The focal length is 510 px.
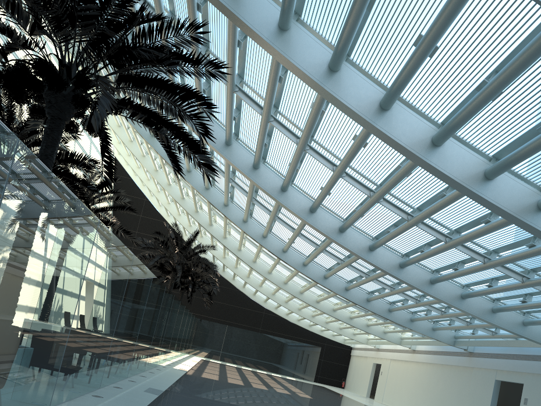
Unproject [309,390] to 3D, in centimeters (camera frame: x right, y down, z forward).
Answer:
(202, 958, 2496)

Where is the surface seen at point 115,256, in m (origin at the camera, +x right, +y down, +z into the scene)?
(-2.57, 0.87, 8.42)

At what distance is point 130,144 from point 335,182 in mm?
17549

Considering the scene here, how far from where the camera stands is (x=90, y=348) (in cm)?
796

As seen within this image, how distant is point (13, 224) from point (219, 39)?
23.4 feet

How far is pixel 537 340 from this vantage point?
13.5 meters

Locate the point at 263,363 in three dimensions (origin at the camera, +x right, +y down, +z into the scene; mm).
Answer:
(-519, 11383, 35137)

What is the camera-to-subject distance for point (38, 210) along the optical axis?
16.7 ft

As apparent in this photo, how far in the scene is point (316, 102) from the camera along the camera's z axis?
30.0 ft

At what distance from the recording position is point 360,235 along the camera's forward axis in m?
13.8

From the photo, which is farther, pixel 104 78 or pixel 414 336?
pixel 414 336

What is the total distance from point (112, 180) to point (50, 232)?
15.3ft

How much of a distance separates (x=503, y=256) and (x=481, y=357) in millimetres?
10168

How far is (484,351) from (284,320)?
67.2 feet

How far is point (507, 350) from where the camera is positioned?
17.0 m

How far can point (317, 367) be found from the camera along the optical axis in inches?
1443

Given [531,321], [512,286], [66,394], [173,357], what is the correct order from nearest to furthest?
[66,394] → [512,286] → [531,321] → [173,357]

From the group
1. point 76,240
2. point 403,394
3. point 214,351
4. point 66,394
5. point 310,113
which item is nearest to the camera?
point 76,240

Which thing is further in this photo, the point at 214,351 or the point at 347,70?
the point at 214,351

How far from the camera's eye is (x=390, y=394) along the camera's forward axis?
88.1 feet

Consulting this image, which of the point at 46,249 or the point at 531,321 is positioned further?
the point at 531,321

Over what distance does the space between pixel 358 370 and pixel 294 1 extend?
3084cm

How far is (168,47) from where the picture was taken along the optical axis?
7.92m
